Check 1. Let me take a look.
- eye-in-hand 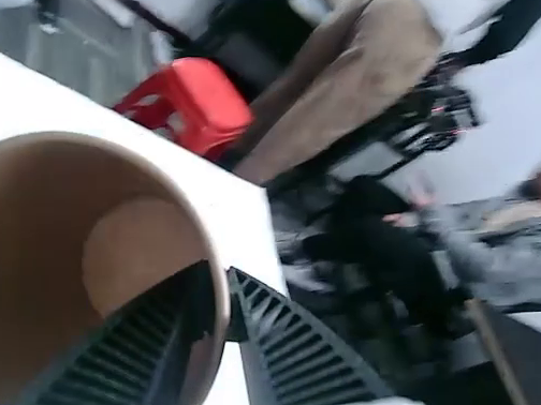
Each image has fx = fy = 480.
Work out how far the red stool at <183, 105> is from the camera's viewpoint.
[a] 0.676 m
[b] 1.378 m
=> [b] 1.378 m
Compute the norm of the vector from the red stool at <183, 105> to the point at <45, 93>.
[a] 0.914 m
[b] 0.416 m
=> [a] 0.914 m
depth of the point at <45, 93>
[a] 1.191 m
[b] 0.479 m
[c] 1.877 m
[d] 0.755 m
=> [b] 0.479 m
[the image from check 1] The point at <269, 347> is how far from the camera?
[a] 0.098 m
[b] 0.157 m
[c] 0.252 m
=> [a] 0.098 m
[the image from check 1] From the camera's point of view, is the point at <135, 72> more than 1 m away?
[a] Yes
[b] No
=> [a] Yes
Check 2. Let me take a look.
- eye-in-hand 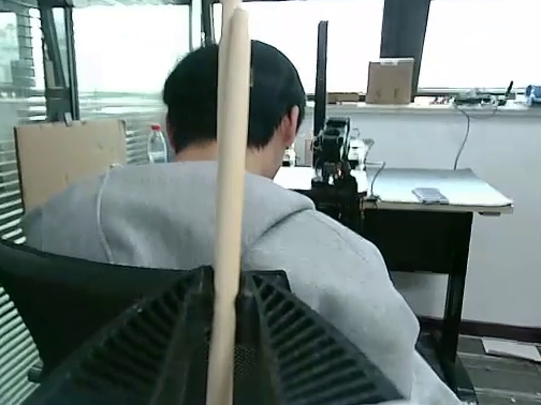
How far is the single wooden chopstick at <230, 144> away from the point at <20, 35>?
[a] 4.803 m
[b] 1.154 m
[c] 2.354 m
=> [b] 1.154 m
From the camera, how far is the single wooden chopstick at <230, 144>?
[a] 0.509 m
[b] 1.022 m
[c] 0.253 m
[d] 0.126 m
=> [d] 0.126 m
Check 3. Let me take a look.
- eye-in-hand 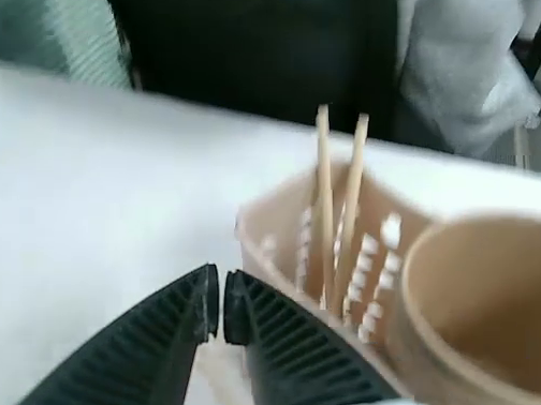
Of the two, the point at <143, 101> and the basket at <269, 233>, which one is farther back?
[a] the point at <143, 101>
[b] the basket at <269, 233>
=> [a] the point at <143, 101>
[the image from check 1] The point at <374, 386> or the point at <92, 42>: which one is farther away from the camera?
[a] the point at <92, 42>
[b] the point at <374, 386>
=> [a] the point at <92, 42>
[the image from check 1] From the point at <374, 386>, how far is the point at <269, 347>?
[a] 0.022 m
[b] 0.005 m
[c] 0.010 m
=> [a] 0.022 m
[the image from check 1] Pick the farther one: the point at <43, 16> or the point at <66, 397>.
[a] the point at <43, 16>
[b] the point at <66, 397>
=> [a] the point at <43, 16>
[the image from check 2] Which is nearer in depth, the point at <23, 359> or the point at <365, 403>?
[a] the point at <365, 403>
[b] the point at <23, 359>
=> [a] the point at <365, 403>
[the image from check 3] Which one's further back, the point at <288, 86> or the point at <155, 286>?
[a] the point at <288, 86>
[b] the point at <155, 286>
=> [a] the point at <288, 86>
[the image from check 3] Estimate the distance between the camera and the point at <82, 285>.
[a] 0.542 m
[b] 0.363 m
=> [b] 0.363 m
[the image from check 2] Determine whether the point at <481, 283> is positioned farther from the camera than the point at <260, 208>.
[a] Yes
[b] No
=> [a] Yes
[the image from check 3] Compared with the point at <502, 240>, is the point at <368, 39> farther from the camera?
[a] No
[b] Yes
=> [b] Yes
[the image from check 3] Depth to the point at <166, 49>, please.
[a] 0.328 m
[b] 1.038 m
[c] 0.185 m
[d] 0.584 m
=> [d] 0.584 m
